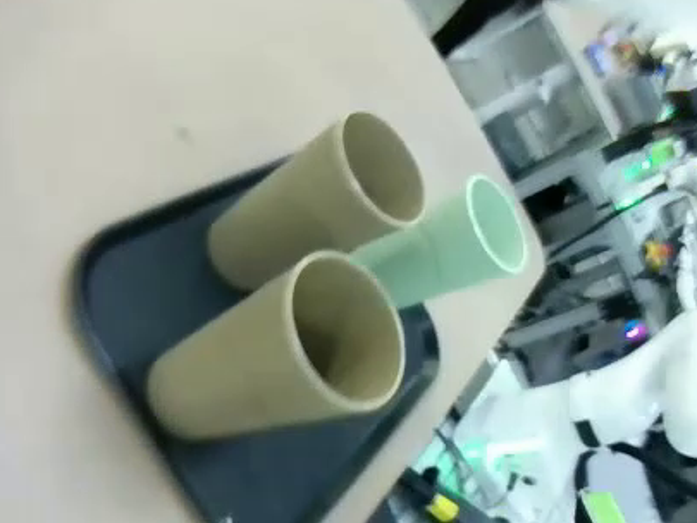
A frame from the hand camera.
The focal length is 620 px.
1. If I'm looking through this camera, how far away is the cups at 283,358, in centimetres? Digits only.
29.3
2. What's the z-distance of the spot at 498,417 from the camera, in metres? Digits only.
0.904
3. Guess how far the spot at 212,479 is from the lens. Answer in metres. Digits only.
0.405
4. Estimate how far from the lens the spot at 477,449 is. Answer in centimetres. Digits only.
88.2
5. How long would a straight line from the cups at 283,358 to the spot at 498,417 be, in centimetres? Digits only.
68.8
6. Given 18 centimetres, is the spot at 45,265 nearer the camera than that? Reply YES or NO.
NO
